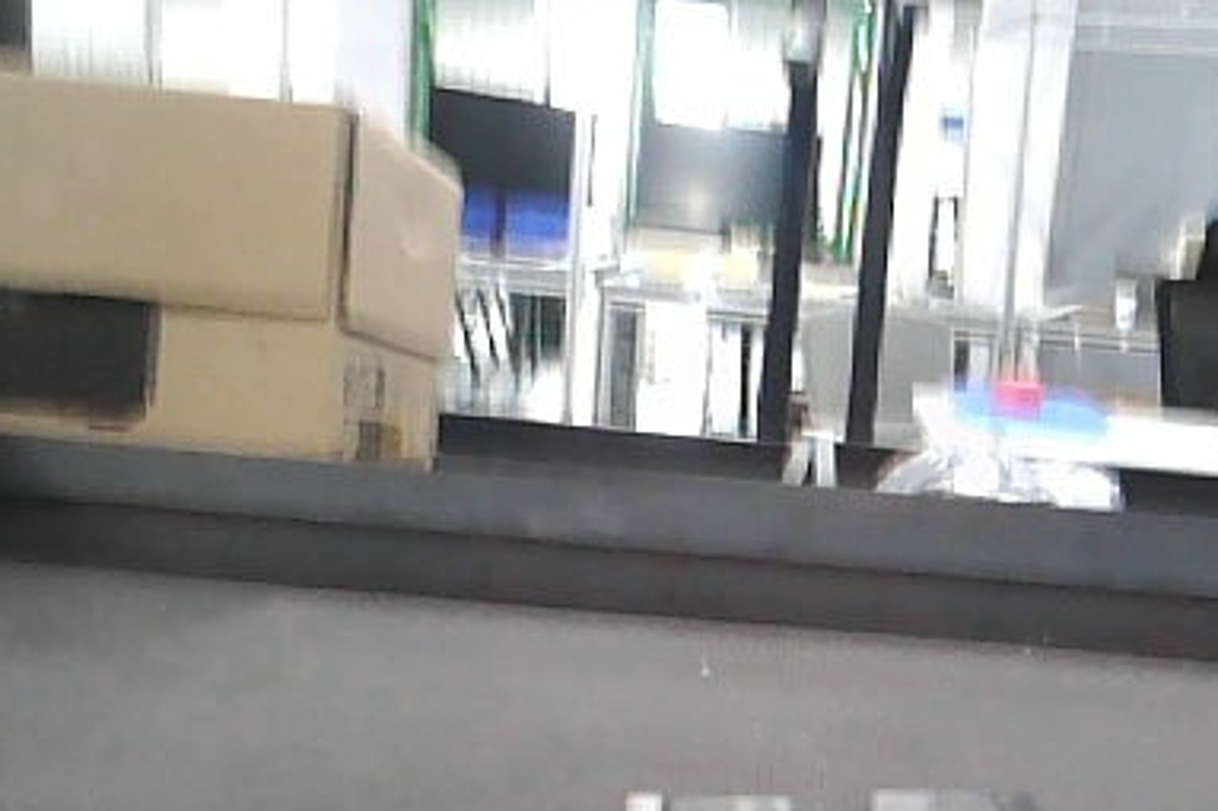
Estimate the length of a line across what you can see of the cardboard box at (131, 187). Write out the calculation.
True span: about 12.1 cm
Opposite edges: (116, 296), (146, 91)
Span in pixels = sqrt((146 - 116)^2 + (296 - 91)^2) = 207 px
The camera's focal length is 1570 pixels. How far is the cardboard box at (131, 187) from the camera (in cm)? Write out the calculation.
Distance = focal length * true span / span in pixels = 1570 * 12.1 / 207 = 91.8 cm
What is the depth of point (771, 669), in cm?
84.9
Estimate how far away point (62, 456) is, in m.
0.93
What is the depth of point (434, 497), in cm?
92.9
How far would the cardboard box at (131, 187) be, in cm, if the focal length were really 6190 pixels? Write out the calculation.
Distance = focal length * true span / span in pixels = 6190 * 12.1 / 207 = 361.8 cm
